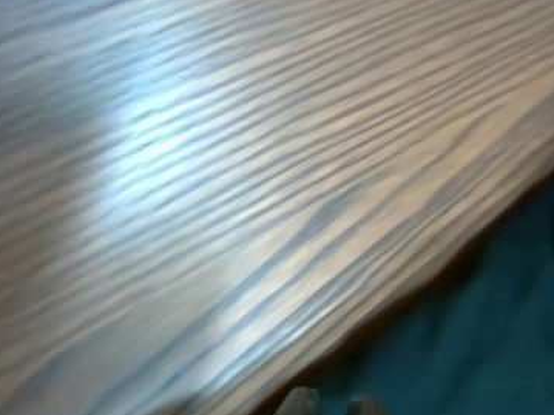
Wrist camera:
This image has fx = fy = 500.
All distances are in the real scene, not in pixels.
Straight-line distance, pixel (195, 199) to pixel (440, 156): 101 mm.
Out of pixel (420, 172) and pixel (241, 30), closest to the camera is pixel (241, 30).
Compared with pixel (195, 199), pixel (440, 156) is farther from the lens by 34 mm.
The distance from the camera to pixel (178, 176) is 163 mm.
As the crow flies, pixel (332, 187) to pixel (241, 30) is 61 mm.
The z-distance from the camera to pixel (332, 187) is 184 mm.
Pixel (297, 28) sits 174 mm from the camera.
